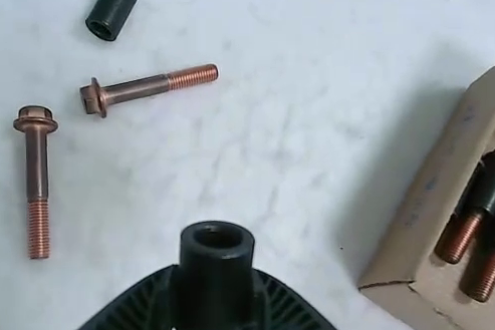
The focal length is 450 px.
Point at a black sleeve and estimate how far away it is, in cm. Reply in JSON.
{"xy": [216, 267], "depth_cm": 11.4}
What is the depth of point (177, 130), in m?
0.245
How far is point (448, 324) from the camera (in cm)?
20.4
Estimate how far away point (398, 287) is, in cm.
20.3
